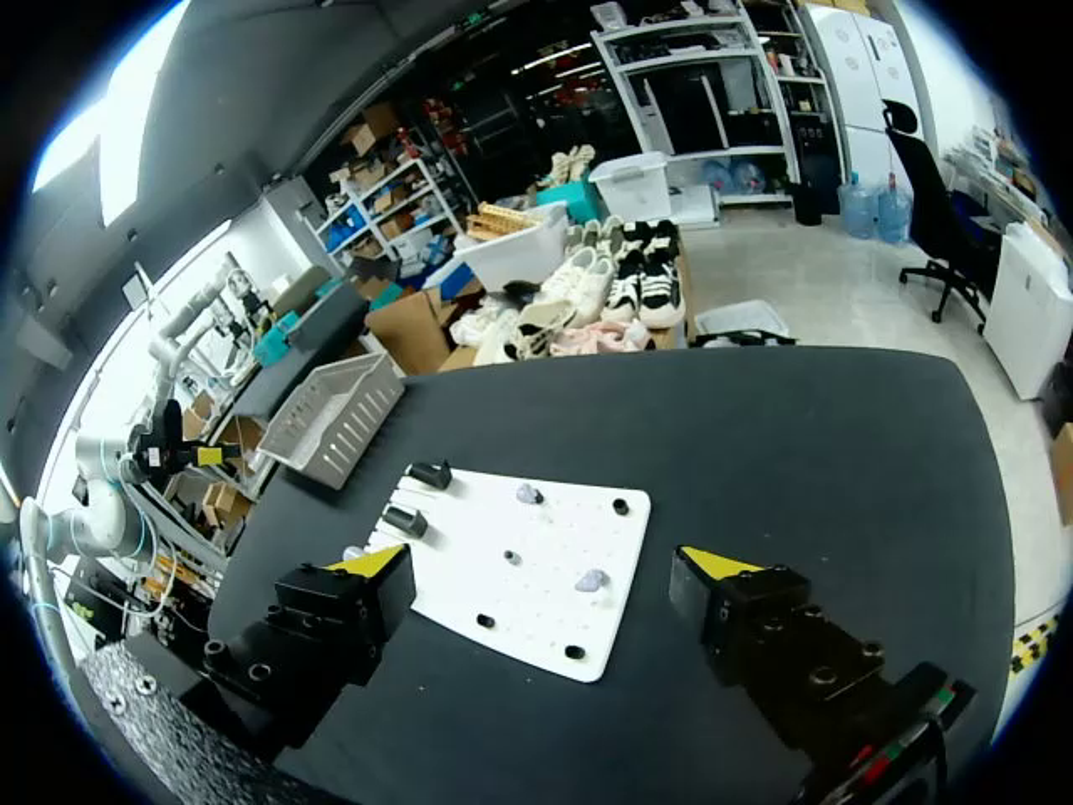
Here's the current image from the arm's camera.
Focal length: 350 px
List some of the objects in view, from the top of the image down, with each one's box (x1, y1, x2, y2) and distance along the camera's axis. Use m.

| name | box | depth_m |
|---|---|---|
| white plastic bin | [590, 151, 672, 221] | 1.076 |
| cardboard box | [374, 186, 409, 213] | 2.909 |
| white plastic bin | [454, 201, 568, 292] | 1.132 |
| cardboard box | [381, 211, 414, 240] | 3.242 |
| white sneaker | [535, 247, 597, 302] | 0.951 |
| white sneaker | [568, 257, 615, 327] | 0.910 |
| white sneaker | [637, 257, 684, 329] | 0.779 |
| cardboard box | [365, 292, 449, 374] | 1.605 |
| white sneaker | [496, 300, 577, 362] | 0.838 |
| gray plastic basket | [260, 356, 404, 490] | 0.656 |
| white pegboard | [367, 468, 651, 683] | 0.269 |

